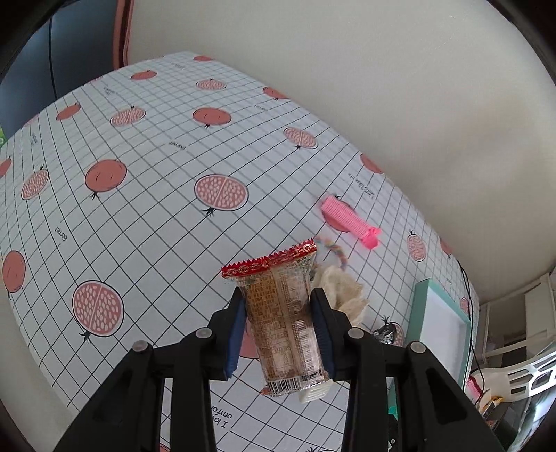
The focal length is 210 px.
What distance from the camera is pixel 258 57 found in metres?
0.45

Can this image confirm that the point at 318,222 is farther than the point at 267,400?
Yes

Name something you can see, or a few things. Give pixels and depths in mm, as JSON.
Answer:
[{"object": "tablecloth", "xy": [138, 216], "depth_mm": 217}]

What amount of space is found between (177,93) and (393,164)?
53.1 centimetres

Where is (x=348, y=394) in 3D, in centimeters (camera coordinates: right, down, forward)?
(9.0, 19.6, 20.7)

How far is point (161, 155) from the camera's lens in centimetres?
26.2

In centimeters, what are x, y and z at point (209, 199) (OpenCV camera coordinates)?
(-8.7, -5.1, 26.0)

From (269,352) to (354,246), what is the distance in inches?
9.54

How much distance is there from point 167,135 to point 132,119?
9.7cm

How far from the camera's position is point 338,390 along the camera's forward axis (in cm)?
20.6

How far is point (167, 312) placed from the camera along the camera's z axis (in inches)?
7.41

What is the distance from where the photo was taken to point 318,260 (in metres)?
0.28

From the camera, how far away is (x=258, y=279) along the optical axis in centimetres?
10.7

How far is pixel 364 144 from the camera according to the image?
468 millimetres

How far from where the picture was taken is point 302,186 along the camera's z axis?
325 mm

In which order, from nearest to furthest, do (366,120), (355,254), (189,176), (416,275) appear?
1. (189,176)
2. (355,254)
3. (416,275)
4. (366,120)

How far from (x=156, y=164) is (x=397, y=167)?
20.41 inches

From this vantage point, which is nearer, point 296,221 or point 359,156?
point 296,221
